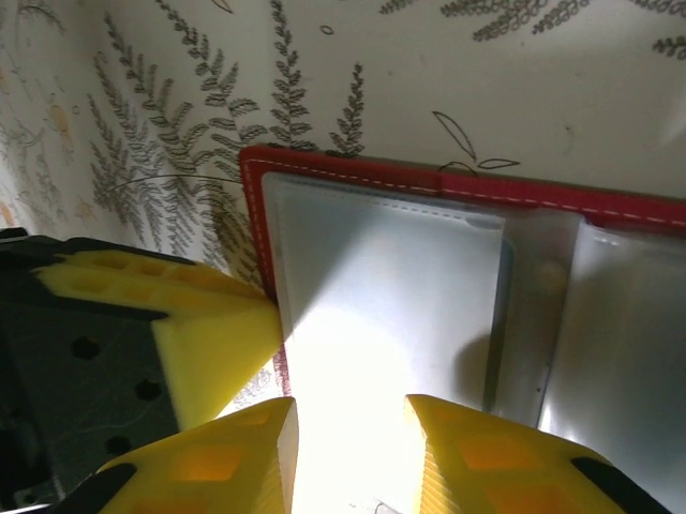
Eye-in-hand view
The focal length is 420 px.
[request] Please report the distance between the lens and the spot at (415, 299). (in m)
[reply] 0.096 m
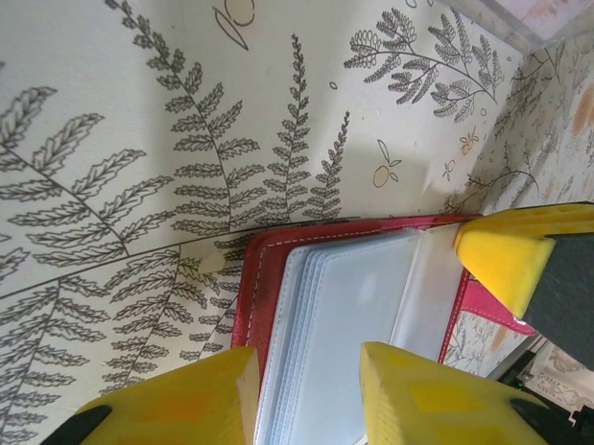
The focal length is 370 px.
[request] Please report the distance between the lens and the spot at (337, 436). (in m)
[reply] 0.149 m
